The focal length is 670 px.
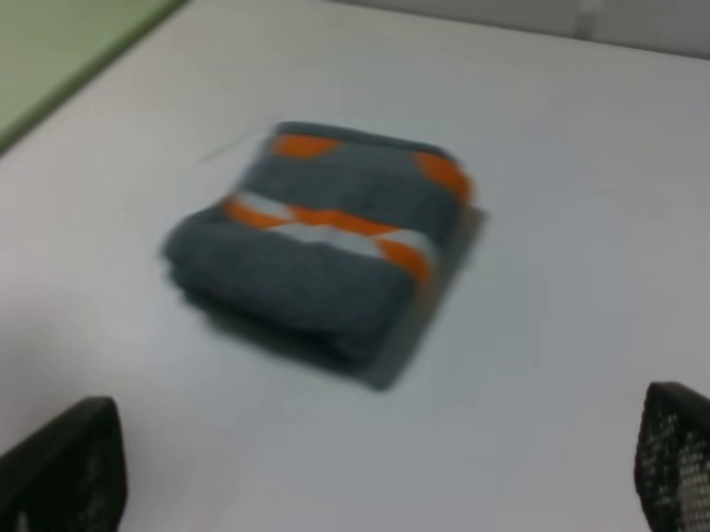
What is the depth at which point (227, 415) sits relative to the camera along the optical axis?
0.416 m

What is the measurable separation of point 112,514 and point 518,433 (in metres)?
0.326

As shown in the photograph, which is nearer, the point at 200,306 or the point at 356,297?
the point at 356,297

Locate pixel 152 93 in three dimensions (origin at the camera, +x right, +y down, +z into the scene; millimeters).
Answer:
(-188, -159, 623)

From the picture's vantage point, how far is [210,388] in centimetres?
42.8

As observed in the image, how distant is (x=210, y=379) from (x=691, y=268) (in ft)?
1.078

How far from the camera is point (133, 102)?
24.26 inches

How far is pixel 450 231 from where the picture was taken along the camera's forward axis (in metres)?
0.437

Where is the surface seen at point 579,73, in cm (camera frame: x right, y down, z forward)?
(19.6, -17.0, 60.1)

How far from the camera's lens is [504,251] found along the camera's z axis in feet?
1.581

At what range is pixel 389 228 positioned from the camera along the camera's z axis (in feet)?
1.350

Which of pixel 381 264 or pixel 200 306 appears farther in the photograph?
pixel 200 306

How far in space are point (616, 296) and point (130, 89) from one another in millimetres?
459

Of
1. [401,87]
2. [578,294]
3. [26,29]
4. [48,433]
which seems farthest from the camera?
[26,29]

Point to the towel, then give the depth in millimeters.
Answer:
(322, 238), 410 millimeters

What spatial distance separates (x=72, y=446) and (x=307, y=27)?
64.2 cm

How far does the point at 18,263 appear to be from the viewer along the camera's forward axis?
19.82 inches

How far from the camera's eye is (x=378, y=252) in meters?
0.400
